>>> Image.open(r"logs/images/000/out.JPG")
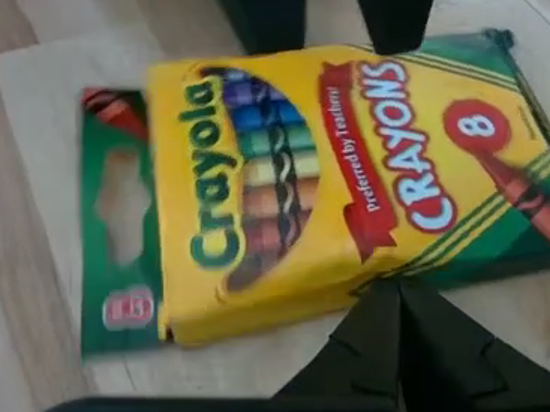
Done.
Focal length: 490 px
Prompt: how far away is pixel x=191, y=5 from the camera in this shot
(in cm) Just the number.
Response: 15.7

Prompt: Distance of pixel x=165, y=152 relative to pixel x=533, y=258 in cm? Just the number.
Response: 8.5

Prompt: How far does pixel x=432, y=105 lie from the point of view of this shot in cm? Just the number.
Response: 11.7

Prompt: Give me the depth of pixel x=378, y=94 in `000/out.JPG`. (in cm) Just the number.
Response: 11.7

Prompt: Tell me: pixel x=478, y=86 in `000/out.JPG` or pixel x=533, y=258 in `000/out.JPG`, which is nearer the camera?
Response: pixel x=533, y=258 in `000/out.JPG`

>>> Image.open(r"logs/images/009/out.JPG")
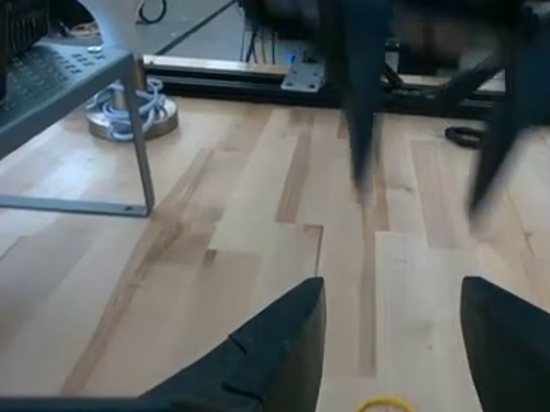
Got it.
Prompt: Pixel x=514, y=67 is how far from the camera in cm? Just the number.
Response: 17.0

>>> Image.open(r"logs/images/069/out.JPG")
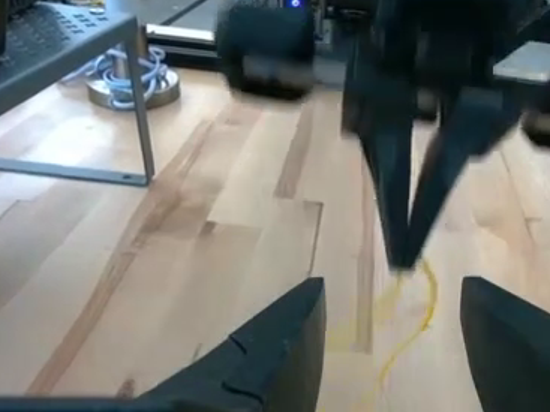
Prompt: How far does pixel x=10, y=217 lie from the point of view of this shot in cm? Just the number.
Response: 38.8

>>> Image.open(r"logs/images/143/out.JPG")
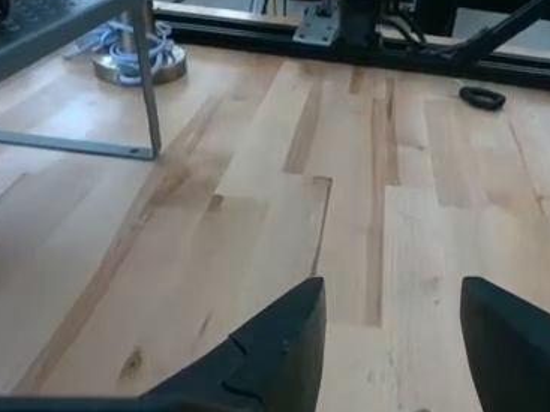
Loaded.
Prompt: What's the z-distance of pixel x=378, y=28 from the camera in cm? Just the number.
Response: 62.5

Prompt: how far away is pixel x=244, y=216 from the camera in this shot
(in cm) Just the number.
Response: 36.1

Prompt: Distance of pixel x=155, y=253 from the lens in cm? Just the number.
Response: 32.9

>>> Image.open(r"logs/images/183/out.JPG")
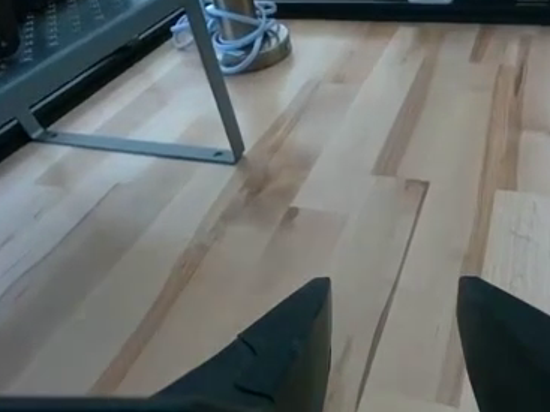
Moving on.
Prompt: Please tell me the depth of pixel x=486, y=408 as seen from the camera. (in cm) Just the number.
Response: 8.5

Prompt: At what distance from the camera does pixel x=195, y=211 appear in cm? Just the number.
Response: 34.7

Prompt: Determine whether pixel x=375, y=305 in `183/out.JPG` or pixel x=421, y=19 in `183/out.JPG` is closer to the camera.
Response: pixel x=375, y=305 in `183/out.JPG`

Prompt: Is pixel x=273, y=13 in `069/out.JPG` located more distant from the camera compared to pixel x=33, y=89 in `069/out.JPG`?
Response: no

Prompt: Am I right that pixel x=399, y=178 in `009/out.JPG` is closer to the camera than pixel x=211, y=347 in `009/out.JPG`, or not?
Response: no

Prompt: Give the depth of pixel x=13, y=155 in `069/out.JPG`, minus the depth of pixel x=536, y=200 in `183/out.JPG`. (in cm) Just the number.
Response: 18.1

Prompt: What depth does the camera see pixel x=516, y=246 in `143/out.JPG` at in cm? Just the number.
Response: 33.5

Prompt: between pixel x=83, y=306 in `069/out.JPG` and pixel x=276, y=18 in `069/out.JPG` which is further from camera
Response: pixel x=83, y=306 in `069/out.JPG`

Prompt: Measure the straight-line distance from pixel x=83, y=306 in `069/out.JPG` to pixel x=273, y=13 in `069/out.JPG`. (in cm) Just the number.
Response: 21.3

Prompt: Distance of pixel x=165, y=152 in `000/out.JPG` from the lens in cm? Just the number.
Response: 10.9

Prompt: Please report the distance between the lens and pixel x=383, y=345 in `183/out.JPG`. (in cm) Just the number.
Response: 23.3

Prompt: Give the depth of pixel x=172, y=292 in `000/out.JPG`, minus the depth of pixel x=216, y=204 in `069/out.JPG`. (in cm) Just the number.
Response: -31.1

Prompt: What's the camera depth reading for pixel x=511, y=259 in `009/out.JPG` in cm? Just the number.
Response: 36.8

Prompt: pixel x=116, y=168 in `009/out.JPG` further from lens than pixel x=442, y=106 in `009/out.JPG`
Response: no

